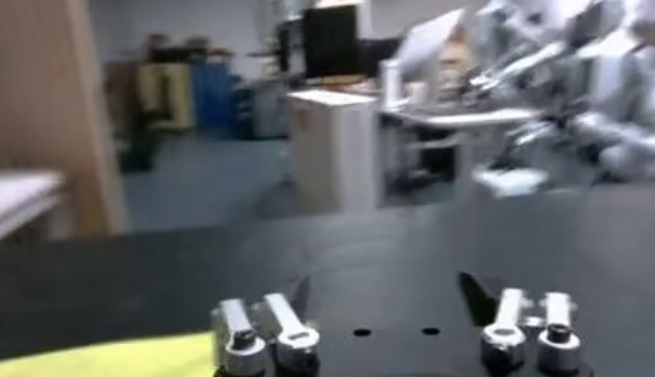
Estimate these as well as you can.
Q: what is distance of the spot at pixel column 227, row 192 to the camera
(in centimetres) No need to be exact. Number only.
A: 392
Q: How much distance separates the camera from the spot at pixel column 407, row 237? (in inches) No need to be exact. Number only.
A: 21
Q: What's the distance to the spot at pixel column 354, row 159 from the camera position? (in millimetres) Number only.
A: 1267
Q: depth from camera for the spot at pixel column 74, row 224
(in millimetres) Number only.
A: 1178
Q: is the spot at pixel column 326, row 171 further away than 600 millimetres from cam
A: Yes
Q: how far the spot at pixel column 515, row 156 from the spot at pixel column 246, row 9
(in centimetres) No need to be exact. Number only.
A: 597
